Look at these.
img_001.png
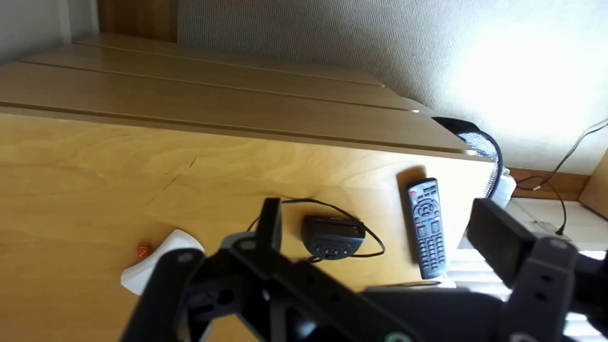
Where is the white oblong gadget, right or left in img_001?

left

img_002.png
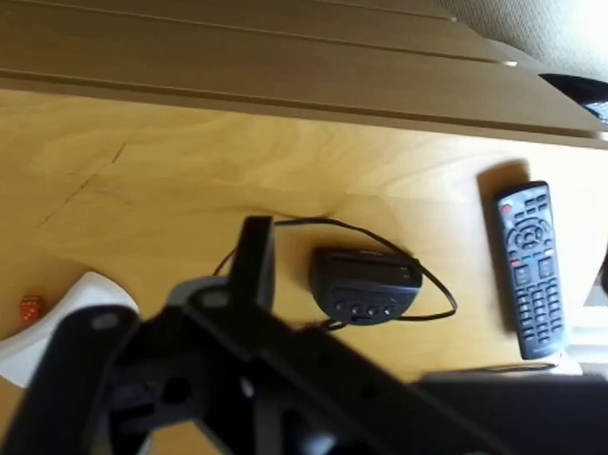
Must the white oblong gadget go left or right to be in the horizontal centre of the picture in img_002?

right

